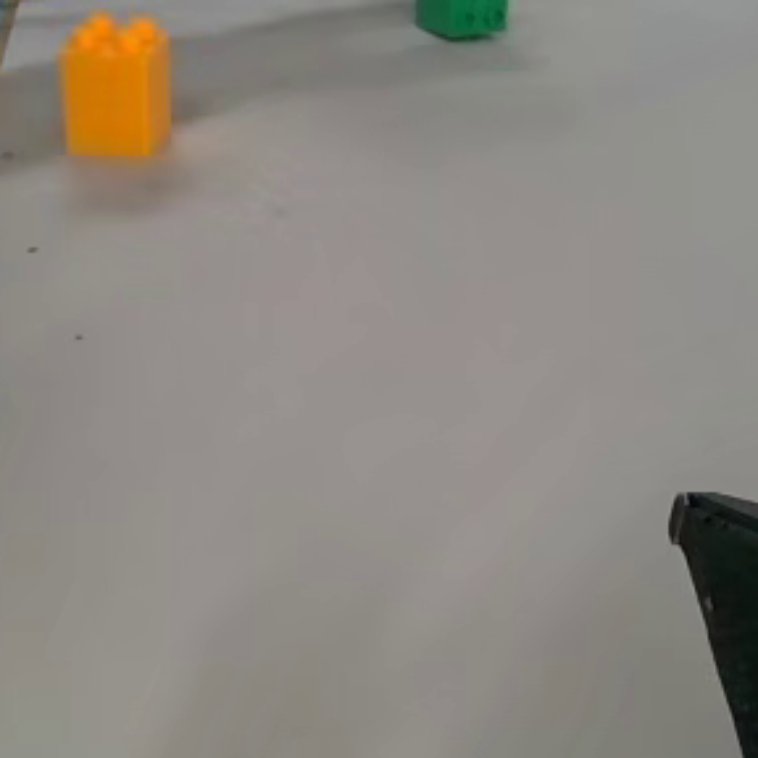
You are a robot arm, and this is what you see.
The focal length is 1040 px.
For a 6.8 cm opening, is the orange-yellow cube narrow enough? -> Yes
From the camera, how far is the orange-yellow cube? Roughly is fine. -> ~37 cm
